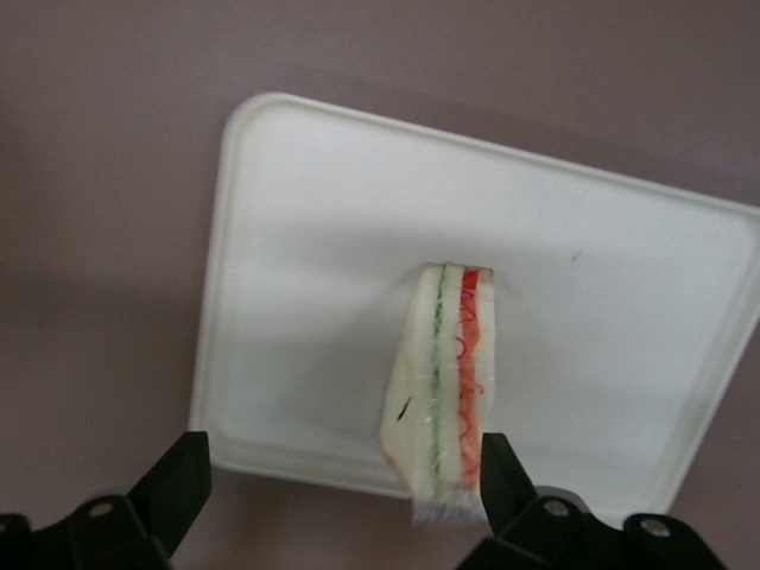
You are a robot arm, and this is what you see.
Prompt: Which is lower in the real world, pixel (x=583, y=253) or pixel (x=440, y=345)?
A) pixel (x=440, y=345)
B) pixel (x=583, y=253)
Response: B

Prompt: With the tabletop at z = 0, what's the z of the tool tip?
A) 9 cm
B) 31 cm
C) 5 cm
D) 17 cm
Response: D

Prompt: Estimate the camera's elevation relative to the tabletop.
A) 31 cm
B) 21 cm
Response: A

